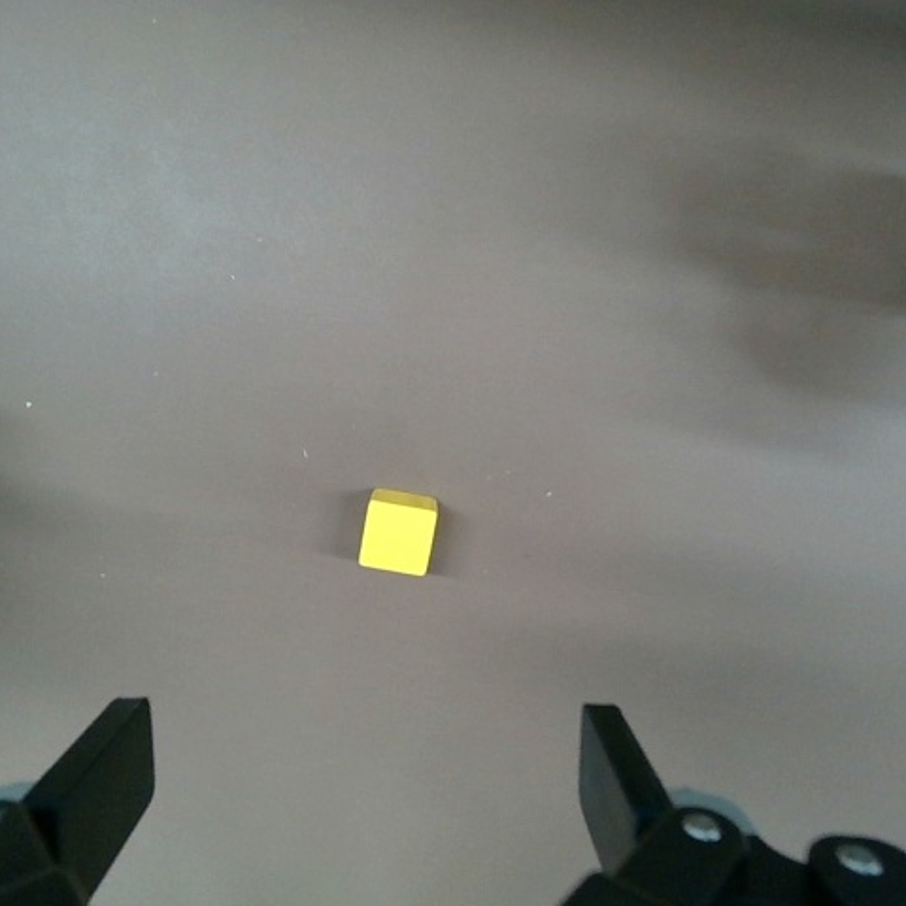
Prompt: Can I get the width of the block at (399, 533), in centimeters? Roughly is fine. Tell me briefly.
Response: For the block at (399, 533), the width is 5 centimeters.

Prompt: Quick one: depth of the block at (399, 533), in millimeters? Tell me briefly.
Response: The estimated depth of the block at (399, 533) from the camera is 527 millimeters.

